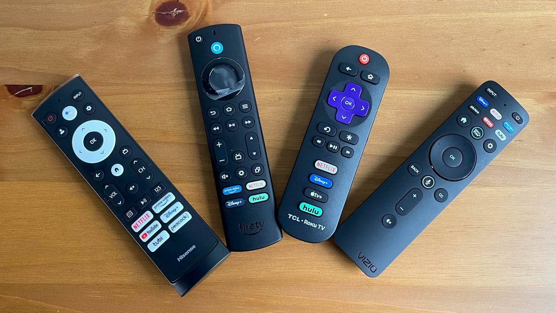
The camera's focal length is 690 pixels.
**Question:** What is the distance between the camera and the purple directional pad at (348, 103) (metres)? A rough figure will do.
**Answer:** That's 0.48 metres.

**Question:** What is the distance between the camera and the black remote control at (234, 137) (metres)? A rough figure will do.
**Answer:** That's 0.47 metres.

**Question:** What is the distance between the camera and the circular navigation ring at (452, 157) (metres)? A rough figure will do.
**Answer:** That's 0.47 metres.

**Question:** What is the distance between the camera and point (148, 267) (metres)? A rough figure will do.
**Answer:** That's 0.47 metres.

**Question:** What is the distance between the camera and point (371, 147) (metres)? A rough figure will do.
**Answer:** That's 0.49 metres.

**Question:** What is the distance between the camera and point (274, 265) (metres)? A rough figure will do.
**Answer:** That's 0.47 metres.

